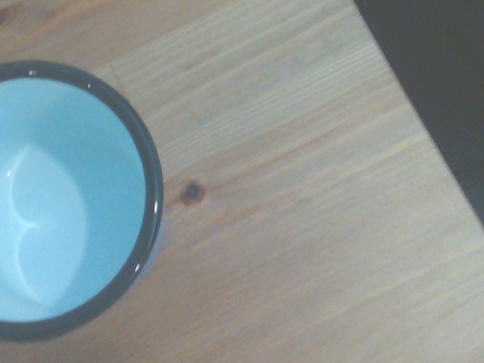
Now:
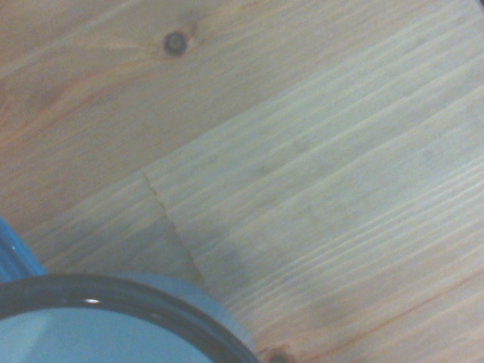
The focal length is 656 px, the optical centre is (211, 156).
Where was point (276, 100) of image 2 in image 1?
[200, 22]
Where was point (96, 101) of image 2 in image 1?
[81, 18]
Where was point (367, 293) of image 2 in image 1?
[251, 146]
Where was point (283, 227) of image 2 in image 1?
[200, 102]
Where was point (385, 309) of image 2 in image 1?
[262, 155]
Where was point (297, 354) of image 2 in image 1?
[205, 185]
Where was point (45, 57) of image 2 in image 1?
out of view
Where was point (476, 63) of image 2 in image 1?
[329, 3]
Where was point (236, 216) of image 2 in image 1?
[170, 94]
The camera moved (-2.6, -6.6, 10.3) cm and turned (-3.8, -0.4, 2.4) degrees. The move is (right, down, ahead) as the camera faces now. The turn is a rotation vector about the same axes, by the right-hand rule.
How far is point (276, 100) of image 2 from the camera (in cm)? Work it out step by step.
Match in image 1: (200, 22)
Lens distortion: small
Without the rotation = (200, 22) rotated by (3.8, 0.4, -2.4) degrees = (198, -23)
Parallax in y = -23 - 100 = -123 px
Pixels from centre = -23 - 156 = -179 px
Depth = (focal length × move down - pixels from centre × move ahead) / parallax = (656 × (-6.6) - (-179) × 10.3) / (-123) = (-4329.6 - (-1843.7)) / (-123) = -2485.9 / (-123) = 20.2 cm
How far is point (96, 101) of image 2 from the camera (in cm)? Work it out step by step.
Match in image 1: (81, 18)
Lens distortion: small
Without the rotation = (81, 18) rotated by (3.8, 0.4, -2.4) degrees = (77, -22)
Parallax in y = -22 - 101 = -123 px
Pixels from centre = -22 - 156 = -178 px
Depth = (focal length × move down - pixels from centre × move ahead) / parallax = (656 × (-6.6) - (-178) × 10.3) / (-123) = (-4329.6 - (-1833.4)) / (-123) = -2496.2 / (-123) = 20.3 cm
